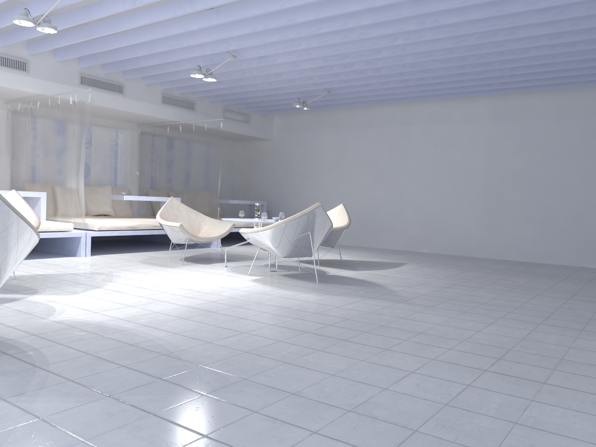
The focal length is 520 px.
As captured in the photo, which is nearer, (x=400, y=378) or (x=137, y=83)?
(x=400, y=378)

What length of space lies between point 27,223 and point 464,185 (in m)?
7.03

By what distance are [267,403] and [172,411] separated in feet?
1.12

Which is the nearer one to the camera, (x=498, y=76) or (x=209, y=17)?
(x=209, y=17)

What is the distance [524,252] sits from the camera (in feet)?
25.5

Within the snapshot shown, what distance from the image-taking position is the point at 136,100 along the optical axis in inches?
306

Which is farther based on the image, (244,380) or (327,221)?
(327,221)

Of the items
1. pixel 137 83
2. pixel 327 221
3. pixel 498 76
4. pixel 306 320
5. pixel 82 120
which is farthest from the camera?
pixel 137 83

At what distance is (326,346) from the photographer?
106 inches

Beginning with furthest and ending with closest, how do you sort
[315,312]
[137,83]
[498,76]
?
[137,83] → [498,76] → [315,312]

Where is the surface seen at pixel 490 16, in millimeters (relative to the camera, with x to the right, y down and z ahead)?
(1700, -1828, 4561)

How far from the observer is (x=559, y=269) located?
6891mm

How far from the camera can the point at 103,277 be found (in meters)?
4.63

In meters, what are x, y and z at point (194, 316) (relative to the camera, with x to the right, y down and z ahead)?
(-0.65, 0.59, 3.26)

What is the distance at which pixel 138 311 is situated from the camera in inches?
132

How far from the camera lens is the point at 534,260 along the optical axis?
770 cm

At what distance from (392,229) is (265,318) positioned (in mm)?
6060

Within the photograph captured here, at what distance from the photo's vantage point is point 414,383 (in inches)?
85.5

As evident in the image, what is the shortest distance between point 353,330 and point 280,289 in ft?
4.64

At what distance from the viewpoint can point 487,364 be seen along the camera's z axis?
98.2 inches

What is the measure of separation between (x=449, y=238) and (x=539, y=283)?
302cm

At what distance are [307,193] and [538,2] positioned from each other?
20.2 ft

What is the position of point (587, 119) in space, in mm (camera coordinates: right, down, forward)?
(4085, -1466, 7282)
